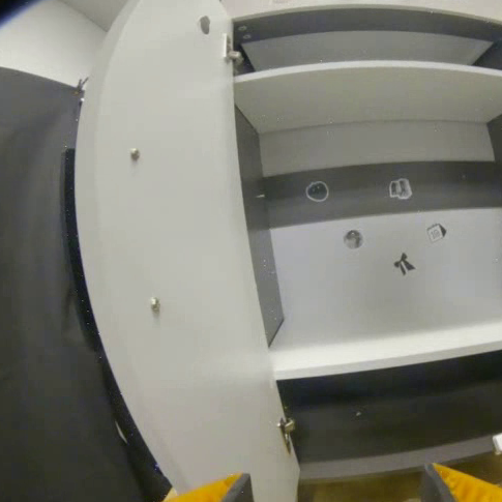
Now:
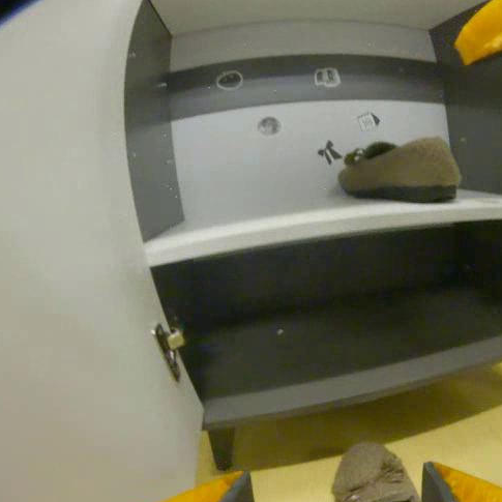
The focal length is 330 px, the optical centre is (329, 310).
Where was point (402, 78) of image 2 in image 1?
[464, 184]
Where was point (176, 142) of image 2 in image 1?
[276, 252]
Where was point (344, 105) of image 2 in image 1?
[415, 216]
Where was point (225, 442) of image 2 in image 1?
[307, 494]
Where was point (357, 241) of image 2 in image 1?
hidden
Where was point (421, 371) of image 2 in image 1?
[463, 452]
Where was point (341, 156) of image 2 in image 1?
[413, 268]
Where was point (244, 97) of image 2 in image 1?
[331, 209]
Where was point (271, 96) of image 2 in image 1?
[354, 209]
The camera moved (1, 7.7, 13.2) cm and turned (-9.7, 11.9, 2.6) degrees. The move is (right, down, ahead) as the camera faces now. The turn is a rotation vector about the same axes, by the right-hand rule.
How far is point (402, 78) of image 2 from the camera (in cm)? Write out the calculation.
Same point in image 1: (464, 184)
Lens distortion: too large to triangulate
Depth by eye ≈ 44.1 cm
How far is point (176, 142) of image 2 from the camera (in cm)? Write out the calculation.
Same point in image 1: (276, 252)
Lens distortion: too large to triangulate
Depth by eye ≈ 42.1 cm
